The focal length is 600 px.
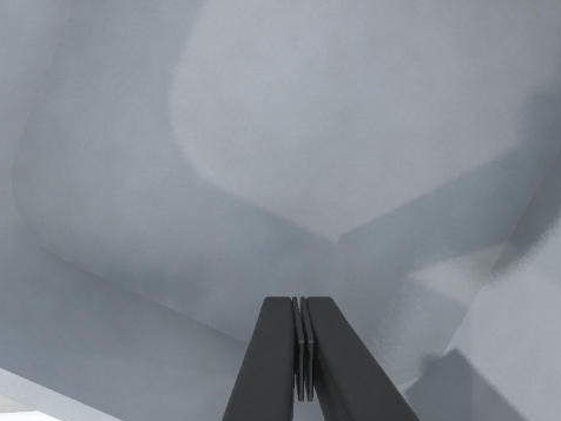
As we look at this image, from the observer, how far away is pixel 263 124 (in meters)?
0.186

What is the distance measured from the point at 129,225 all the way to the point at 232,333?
49 millimetres

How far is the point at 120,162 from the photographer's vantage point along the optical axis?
0.615ft

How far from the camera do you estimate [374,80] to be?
0.184 metres

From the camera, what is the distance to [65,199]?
189 millimetres

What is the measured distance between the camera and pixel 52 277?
17.7cm

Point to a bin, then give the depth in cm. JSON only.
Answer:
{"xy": [275, 171], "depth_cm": 18.9}

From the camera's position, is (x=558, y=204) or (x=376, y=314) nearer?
(x=558, y=204)

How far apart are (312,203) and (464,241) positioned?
0.166 feet

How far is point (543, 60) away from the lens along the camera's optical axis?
184 millimetres

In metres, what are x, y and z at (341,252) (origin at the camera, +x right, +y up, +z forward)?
(0.020, -0.014, 0.194)

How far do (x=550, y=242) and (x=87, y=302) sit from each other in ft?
0.436

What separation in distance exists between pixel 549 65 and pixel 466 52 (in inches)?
1.02

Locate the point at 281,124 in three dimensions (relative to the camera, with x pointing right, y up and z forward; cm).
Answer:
(0.0, 2.7, 18.6)

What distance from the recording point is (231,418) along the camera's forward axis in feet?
0.326

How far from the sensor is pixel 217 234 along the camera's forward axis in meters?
0.192
